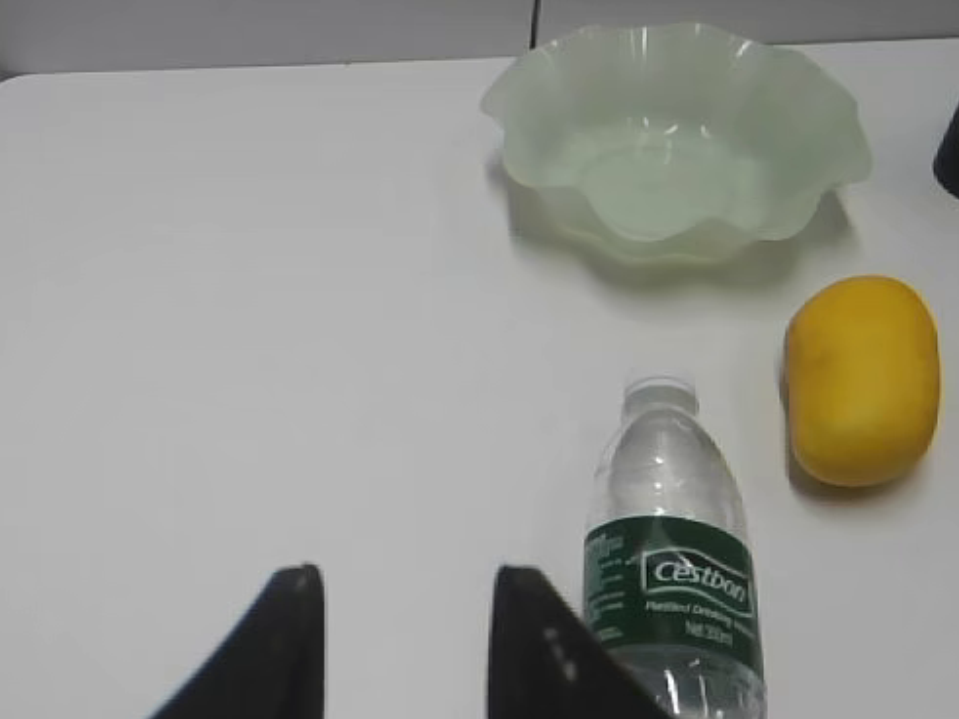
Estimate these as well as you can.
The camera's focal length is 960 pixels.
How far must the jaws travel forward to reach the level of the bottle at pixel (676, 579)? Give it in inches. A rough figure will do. about 7 in
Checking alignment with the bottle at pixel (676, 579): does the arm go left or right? right
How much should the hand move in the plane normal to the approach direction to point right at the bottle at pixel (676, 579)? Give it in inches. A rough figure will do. right by 4 in / down by 4 in
